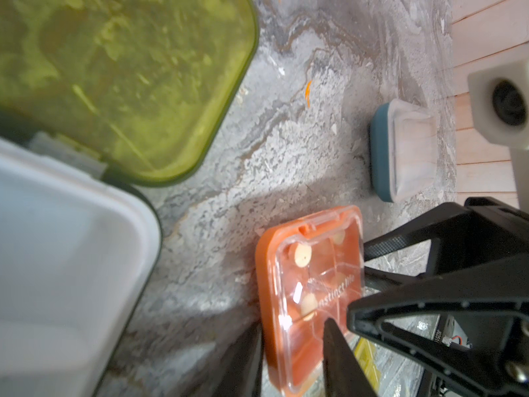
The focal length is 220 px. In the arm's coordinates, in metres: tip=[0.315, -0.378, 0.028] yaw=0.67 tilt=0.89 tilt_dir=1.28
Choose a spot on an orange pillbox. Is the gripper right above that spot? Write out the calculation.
Orange pillbox: at (310, 260)
Where the gripper would land: (293, 328)
Offset right in the picture ≈ 0.012 m
Offset up in the picture ≈ 0.025 m
Picture right, in the arm's axes = (cos(yaw), sin(yaw)) = (cos(0.67), sin(0.67)) = (0.784, 0.621)
Picture up, in the arm's axes = (-sin(yaw), cos(yaw)) = (-0.621, 0.784)
Move = offset right × picture right + offset up × picture up = 0.012 × (0.784, 0.621) + 0.025 × (-0.621, 0.784) = (-0.006, 0.027) m
Goal = tip + move = (0.315, -0.378) + (-0.006, 0.027) = (0.309, -0.351) m
Distance to move = √((-0.006)² + 0.027²) = 0.028 m
Lined up (within 0.02 m)? 0.028 ≥ 0.02, so no
